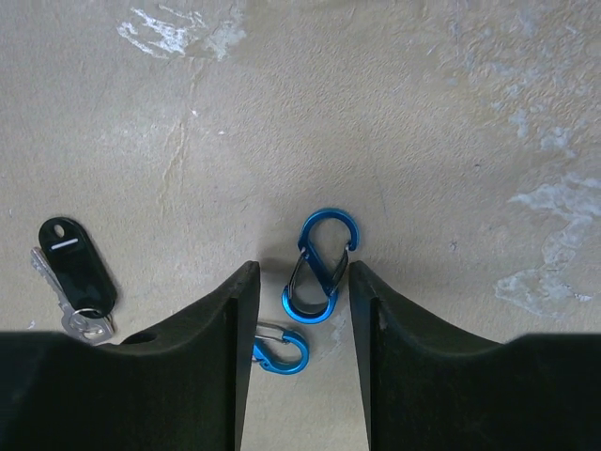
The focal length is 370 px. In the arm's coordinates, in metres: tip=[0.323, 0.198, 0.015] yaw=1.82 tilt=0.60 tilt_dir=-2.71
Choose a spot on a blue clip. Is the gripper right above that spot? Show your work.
Blue clip: pixel (329, 281)
Spot straight below the gripper: (304, 266)
Error right in the image ≈ 0.011 m
Error up in the image ≈ -0.006 m
Image right, in the arm's axes = (cos(yaw), sin(yaw)) = (cos(1.82), sin(1.82)) = (-0.247, 0.969)
Image up, in the arm's axes = (-sin(yaw), cos(yaw)) = (-0.969, -0.247)
Move = error right × image right + error up × image up = 0.011 × (-0.247, 0.969) + (-0.006) × (-0.969, -0.247) = (0.003, 0.012) m
Goal = tip + move = (0.323, 0.198) + (0.003, 0.012) = (0.326, 0.210) m
Distance to move = √(0.003² + 0.012²) = 0.012 m
Lined up (within 0.02 m)? 0.012 < 0.02, so yes
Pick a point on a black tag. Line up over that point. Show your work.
Black tag: pixel (76, 263)
Spot straight below the gripper: (304, 266)
Error right in the image ≈ -0.101 m
Error up in the image ≈ -0.002 m
Image right, in the arm's axes = (cos(yaw), sin(yaw)) = (cos(1.82), sin(1.82)) = (-0.247, 0.969)
Image up, in the arm's axes = (-sin(yaw), cos(yaw)) = (-0.969, -0.247)
Move = error right × image right + error up × image up = -0.101 × (-0.247, 0.969) + (-0.002) × (-0.969, -0.247) = (0.027, -0.097) m
Goal = tip + move = (0.323, 0.198) + (0.027, -0.097) = (0.350, 0.101) m
Distance to move = √(0.027² + (-0.097)²) = 0.101 m
Lined up to begin with (within 0.02 m)? 0.101 ≥ 0.02, so no
